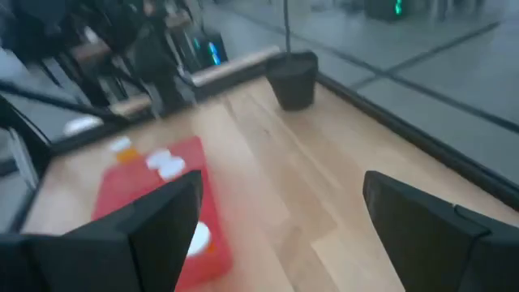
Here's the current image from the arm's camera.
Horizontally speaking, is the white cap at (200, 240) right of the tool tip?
Nope
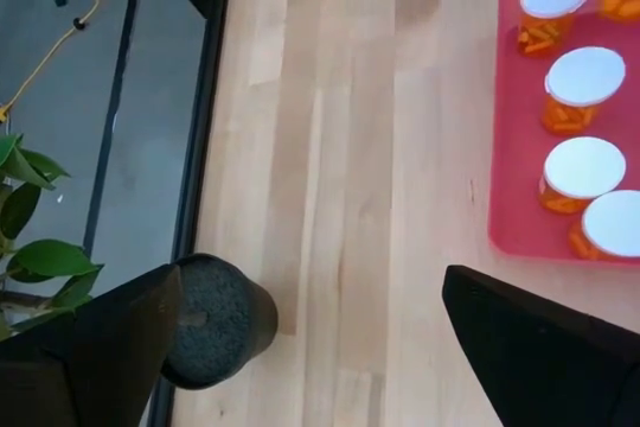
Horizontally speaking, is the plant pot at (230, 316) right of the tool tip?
Nope
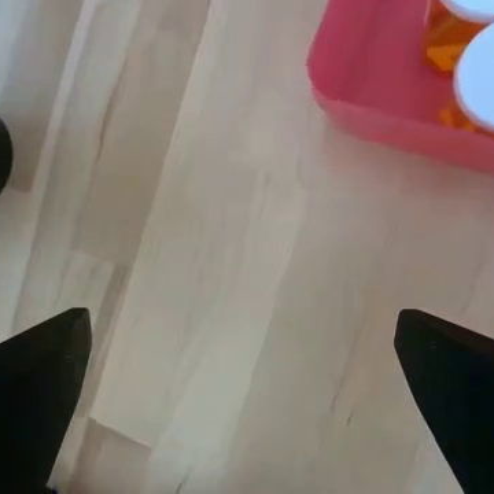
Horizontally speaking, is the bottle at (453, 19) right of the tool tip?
Yep
